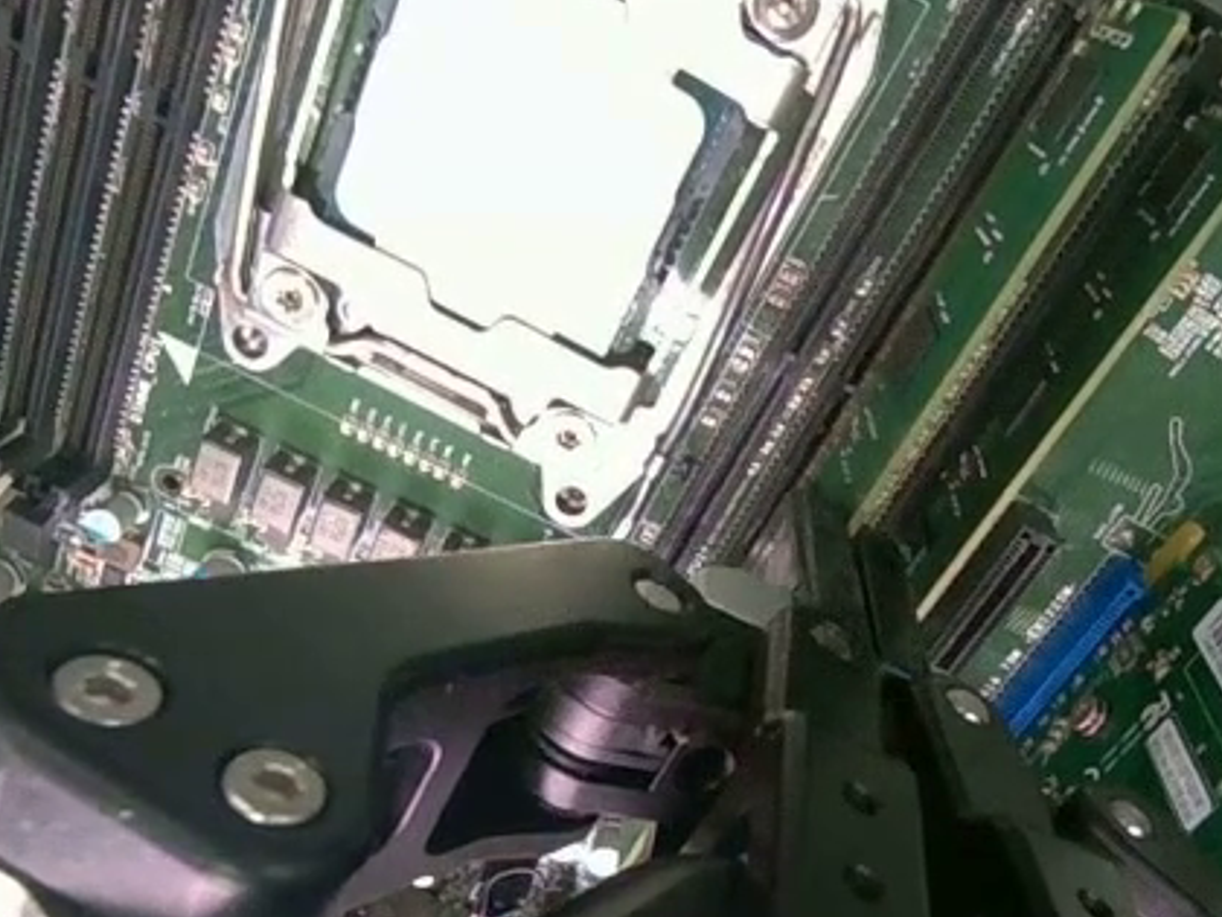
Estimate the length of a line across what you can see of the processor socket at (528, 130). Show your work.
Physical span ≈ 6.7 cm
Opposite edges: (325, 26), (771, 254)
Span in pixels = √((771 − 325)² + (254 − 26)²) = 501 px
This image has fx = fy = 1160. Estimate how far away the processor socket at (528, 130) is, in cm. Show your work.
Distance = focal length × physical span ÷ span in pixels = 1160 × 6.7 ÷ 501 = 15.5 cm
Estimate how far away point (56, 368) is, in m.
0.18
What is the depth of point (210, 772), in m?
0.07
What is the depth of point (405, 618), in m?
0.10
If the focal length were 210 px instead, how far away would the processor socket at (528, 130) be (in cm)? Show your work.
Distance = focal length × physical span ÷ span in pixels = 210 × 6.7 ÷ 501 = 2.8 cm
